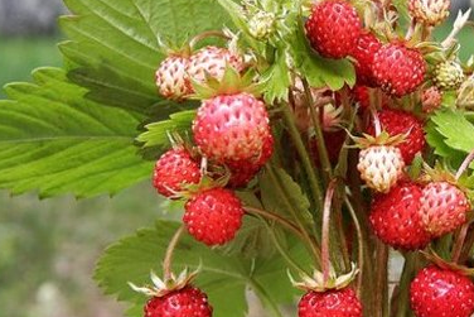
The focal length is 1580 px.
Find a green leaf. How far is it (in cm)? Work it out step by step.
Position in the image: (190, 255)
Opposite edges: (97, 263), (289, 283)
Size in the image = √((289 - 97)² + (283 - 263)²) = 193 px
Actual size ≈ 4.2 cm
Distance = focal length × actual size / size in the image = 1580 × 4.2 / 193 = 34.4 cm
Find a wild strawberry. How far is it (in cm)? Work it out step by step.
Position in the image: (231, 128)
Opposite edges: (193, 133), (269, 123)
Size in the image = √((269 - 193)² + (133 - 123)²) = 77 px
Actual size ≈ 1.3 cm
Distance = focal length × actual size / size in the image = 1580 × 1.3 / 77 = 26.7 cm
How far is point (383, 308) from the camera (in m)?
0.316
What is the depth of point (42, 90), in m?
0.327
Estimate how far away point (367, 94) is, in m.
0.308
